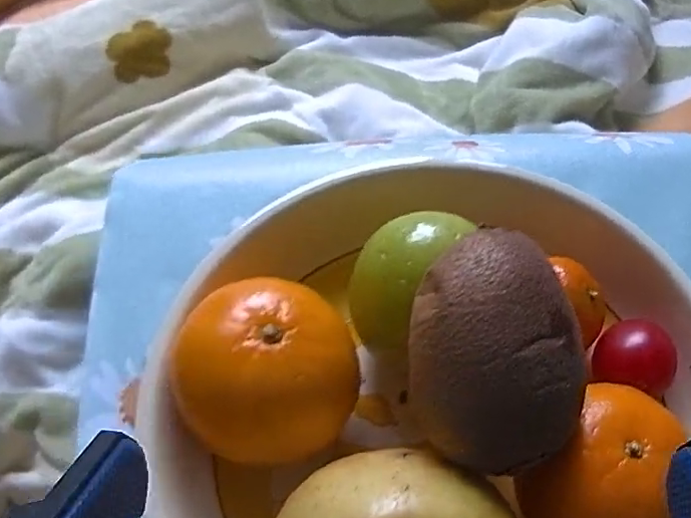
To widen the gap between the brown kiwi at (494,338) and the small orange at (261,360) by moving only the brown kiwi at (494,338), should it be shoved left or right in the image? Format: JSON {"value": "right"}
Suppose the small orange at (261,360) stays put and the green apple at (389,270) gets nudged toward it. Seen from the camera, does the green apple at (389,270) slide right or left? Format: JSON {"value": "left"}
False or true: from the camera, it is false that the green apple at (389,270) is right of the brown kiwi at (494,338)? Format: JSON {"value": "true"}
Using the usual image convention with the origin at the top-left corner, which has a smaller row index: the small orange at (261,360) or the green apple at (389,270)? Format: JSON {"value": "the green apple"}
